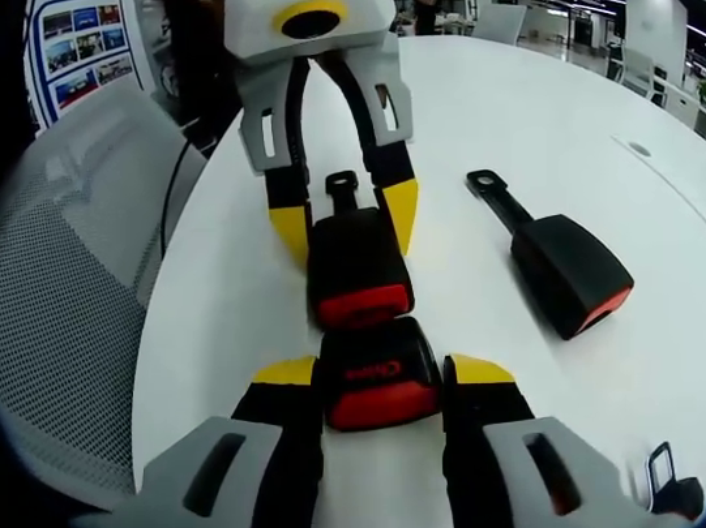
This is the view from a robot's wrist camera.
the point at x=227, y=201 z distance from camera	0.261 m.
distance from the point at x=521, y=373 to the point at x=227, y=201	0.286 m.
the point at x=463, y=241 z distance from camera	0.173 m.
